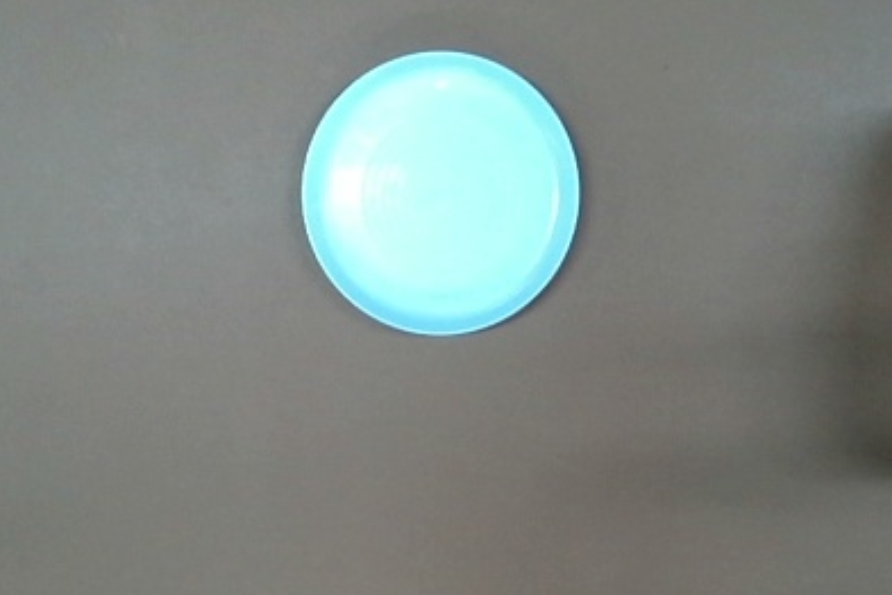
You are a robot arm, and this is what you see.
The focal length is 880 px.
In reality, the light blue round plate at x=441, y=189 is 18.4 cm wide.
